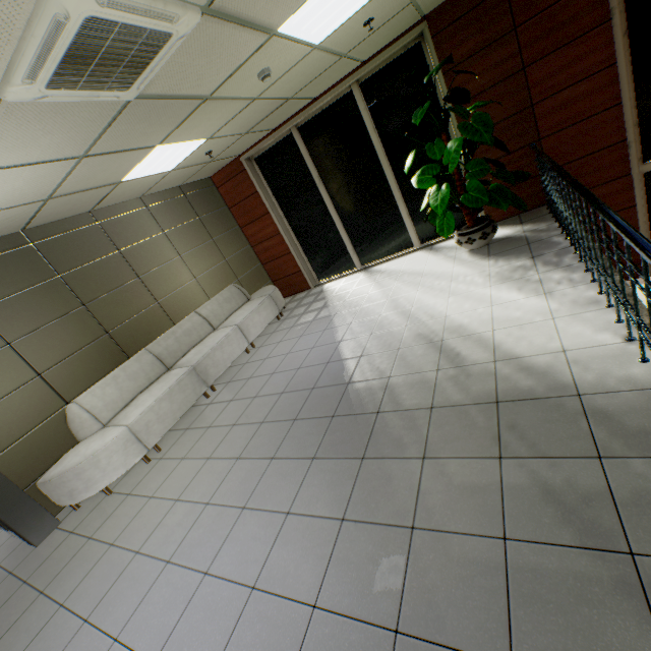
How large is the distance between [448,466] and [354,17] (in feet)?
15.0

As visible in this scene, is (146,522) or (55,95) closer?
(55,95)

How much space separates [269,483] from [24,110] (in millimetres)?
3335

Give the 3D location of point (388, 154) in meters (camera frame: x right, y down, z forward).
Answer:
(1.16, -3.18, 6.04)

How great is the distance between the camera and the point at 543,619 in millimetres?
1381

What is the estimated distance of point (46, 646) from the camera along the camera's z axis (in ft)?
8.24

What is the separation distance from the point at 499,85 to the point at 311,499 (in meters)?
6.08

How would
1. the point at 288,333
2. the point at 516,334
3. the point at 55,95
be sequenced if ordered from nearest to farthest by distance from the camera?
the point at 55,95 < the point at 516,334 < the point at 288,333

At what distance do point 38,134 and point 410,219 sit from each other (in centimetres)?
559

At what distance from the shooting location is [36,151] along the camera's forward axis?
109 inches

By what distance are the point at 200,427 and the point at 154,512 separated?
1.23 m

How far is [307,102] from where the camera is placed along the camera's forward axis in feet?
19.0

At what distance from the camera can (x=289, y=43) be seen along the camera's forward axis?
3.33 meters

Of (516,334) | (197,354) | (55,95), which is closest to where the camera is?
(55,95)

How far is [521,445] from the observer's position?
2084 mm

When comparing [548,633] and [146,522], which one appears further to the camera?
[146,522]

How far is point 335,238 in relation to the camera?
7.32 m

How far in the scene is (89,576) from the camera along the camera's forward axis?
117 inches

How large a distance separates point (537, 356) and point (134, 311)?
5603 mm

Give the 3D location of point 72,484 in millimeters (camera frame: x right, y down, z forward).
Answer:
(-2974, 1873, 3830)

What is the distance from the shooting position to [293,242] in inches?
302

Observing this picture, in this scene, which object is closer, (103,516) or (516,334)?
(516,334)

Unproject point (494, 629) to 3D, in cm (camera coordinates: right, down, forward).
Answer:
(74, 133, 143)
